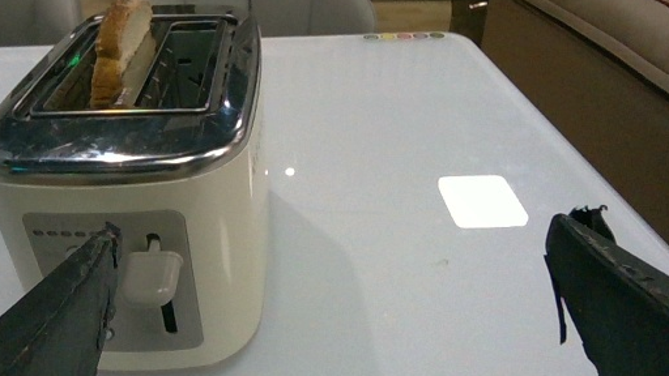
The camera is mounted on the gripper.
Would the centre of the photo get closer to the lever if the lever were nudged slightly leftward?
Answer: no
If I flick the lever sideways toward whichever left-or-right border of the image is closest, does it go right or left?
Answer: left
